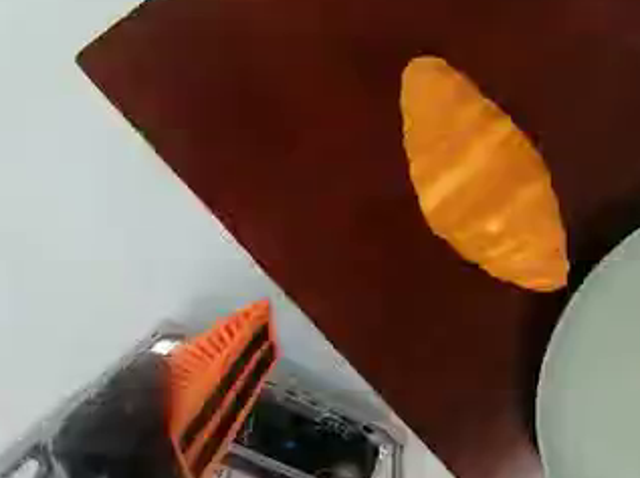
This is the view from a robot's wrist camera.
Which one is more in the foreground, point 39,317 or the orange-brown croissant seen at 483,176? Looks like the orange-brown croissant seen at 483,176.
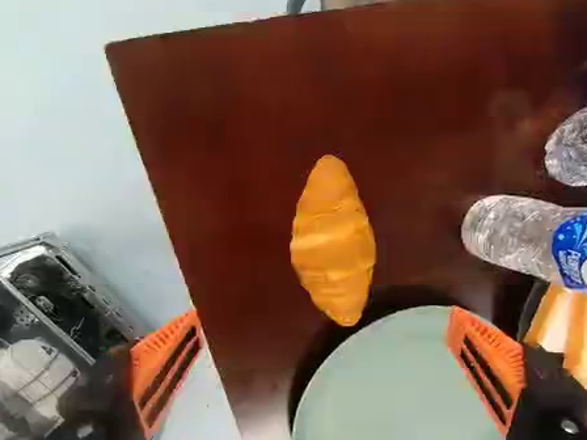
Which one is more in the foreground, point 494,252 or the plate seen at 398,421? Looks like point 494,252.
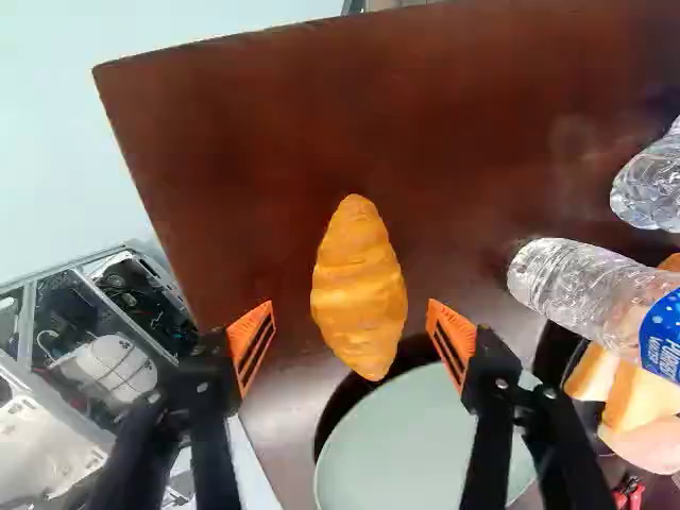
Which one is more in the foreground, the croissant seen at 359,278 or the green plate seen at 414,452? Looks like the croissant.
